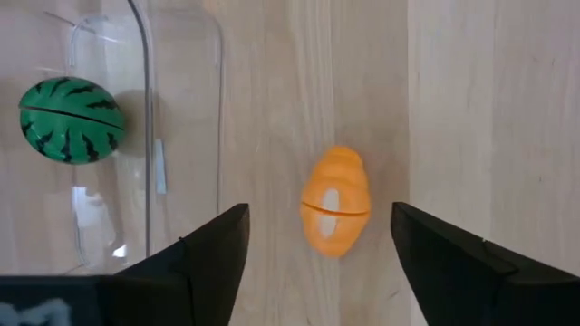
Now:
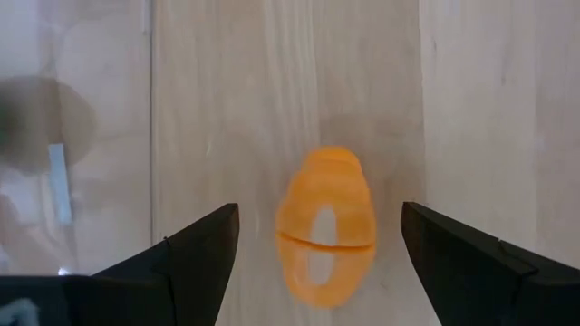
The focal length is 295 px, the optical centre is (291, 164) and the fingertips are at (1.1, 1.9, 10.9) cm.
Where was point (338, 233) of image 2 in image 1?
[340, 203]
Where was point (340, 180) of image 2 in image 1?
[344, 170]
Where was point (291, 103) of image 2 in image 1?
[315, 116]
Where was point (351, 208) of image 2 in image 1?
[351, 188]
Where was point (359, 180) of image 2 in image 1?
[359, 170]
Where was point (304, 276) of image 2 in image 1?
[317, 232]
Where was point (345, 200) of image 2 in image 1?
[348, 182]
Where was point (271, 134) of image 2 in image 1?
[301, 137]
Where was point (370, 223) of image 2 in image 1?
[365, 198]
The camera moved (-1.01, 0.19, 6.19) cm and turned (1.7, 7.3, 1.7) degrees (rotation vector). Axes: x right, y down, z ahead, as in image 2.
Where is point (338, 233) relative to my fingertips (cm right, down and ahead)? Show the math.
Same point in image 1: (340, 203)
Lens distortion: small
With the camera's turn undone = (340, 203) rotated by (-1.7, -7.3, -1.7) degrees = (303, 210)
Disparity in x = 303 - 338 = -35 px
Pixels from centre = 303 - 291 = 12 px
Depth = (focal length * move right - pixels from centre * move ahead) / disparity = (295 * (-1.01) - 12 * 6.19) / (-35) = (-297.95 - 74.28) / (-35) = -372.23 / (-35) = 10.6 cm
Right of the camera = (x - centre x) * depth / focal length = (338 - 291) * 10.6 / 295 = 1.7 cm
Down from the camera = (y - centre y) * depth / focal length = (233 - 164) * 10.6 / 295 = 2.5 cm
From the fingertips = (right, down, depth) - fingertips = (1.7, 2.5, 10.6) - (1.1, 1.9, 10.9) = (0.6, 0.6, -0.3) cm
Between the fingers? yes
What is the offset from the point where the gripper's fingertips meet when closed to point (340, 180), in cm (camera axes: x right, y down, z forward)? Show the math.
Same point in image 1: (344, 170)
Lens distortion: small
With the camera's turn undone = (344, 170) rotated by (-1.7, -7.3, -1.7) degrees = (306, 178)
Disparity in x = 306 - 340 = -34 px
Pixels from centre = 306 - 291 = 15 px
Depth = (focal length * move right - pixels from centre * move ahead) / disparity = (295 * (-1.01) - 15 * 6.19) / (-34) = (-297.95 - 92.85) / (-34) = -390.8 / (-34) = 11.5 cm
Right of the camera = (x - centre x) * depth / focal length = (340 - 291) * 11.5 / 295 = 1.9 cm
Down from the camera = (y - centre y) * depth / focal length = (180 - 164) * 11.5 / 295 = 0.6 cm
From the fingertips = (right, down, depth) - fingertips = (1.9, 0.6, 11.5) - (1.1, 1.9, 10.9) = (0.8, -1.3, 0.6) cm
Between the fingers? maybe
